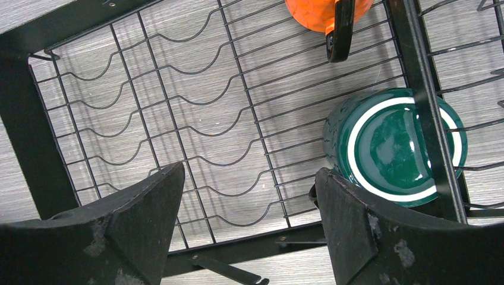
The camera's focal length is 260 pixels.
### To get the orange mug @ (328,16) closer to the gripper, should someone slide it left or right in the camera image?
left

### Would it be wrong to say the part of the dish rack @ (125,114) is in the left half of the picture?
no

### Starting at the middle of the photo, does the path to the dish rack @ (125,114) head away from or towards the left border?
towards

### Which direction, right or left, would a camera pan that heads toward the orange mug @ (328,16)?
right

